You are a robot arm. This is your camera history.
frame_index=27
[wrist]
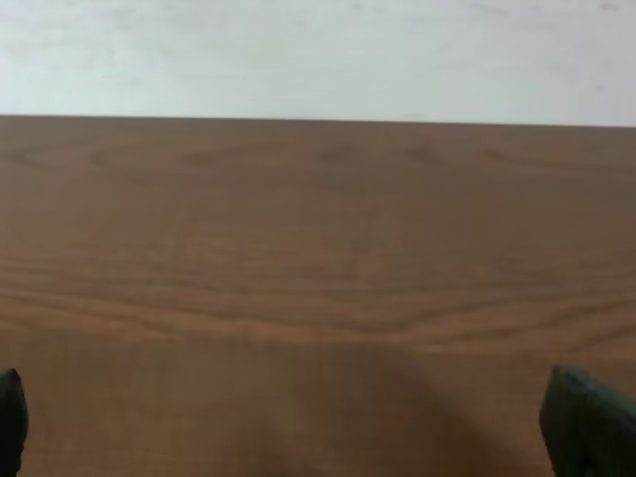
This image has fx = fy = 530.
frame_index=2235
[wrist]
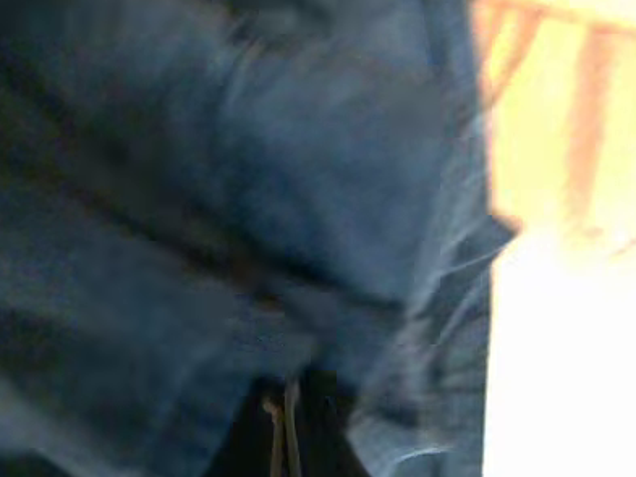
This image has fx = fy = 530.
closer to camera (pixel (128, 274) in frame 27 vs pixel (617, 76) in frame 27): pixel (128, 274) in frame 27
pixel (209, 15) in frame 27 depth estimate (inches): 21.7
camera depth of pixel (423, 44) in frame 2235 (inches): 6.4
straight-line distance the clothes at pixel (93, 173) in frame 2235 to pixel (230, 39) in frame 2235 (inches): 2.3
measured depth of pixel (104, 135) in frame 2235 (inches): 6.2
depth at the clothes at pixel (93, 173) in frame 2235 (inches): 6.1
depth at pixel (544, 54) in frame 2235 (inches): 7.5
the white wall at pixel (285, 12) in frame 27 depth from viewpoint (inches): 21.6
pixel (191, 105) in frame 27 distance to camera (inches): 24.1
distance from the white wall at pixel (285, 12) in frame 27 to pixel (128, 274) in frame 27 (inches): 13.2
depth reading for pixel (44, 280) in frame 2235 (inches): 5.9
